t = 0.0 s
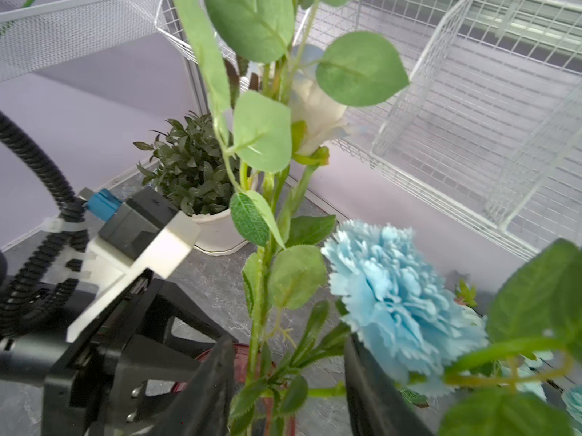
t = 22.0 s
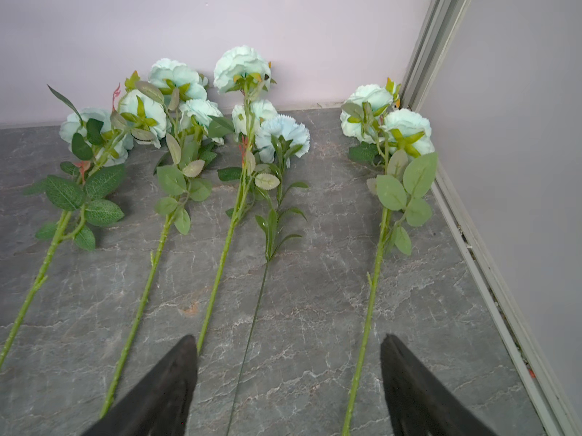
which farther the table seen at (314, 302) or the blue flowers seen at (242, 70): The blue flowers.
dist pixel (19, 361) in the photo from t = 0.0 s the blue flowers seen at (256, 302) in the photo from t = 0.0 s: 14.2cm.
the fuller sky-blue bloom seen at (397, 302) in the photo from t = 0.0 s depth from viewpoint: 8.6cm.
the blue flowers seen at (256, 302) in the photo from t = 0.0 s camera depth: 16.3cm.
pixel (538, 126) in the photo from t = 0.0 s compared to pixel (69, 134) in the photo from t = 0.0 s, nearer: Pixel (538, 126) in the photo from t = 0.0 s.
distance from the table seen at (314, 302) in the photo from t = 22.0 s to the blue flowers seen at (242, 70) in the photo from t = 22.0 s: 28.3cm.
